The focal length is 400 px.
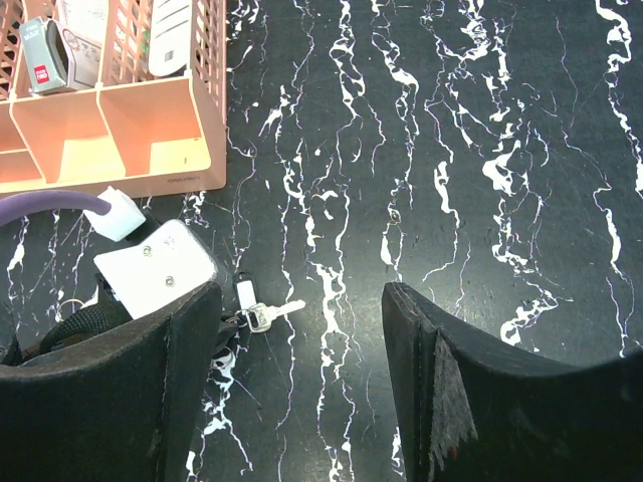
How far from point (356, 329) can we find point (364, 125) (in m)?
0.203

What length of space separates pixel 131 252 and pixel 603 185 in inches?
15.31

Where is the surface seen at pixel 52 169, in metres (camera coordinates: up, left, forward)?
(0.073, 0.262, 0.379)

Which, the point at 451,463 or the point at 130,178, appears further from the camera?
the point at 130,178

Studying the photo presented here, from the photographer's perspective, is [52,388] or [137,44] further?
[137,44]

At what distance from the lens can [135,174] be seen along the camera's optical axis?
38.1 centimetres

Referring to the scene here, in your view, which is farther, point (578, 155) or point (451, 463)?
point (578, 155)

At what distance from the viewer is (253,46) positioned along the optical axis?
441 millimetres

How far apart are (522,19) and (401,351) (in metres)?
0.443

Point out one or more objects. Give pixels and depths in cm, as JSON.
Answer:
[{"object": "key", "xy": [273, 314], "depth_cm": 35.2}]

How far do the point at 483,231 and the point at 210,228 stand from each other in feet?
0.838

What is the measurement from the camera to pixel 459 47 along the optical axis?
16.22 inches

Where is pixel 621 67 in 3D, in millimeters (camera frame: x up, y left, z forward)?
(175, -295, 386)

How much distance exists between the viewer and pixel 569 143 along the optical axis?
0.370m

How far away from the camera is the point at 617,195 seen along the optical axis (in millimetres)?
351

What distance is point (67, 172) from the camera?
390 millimetres

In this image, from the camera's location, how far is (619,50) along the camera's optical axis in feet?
1.283

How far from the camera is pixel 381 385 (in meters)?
0.327
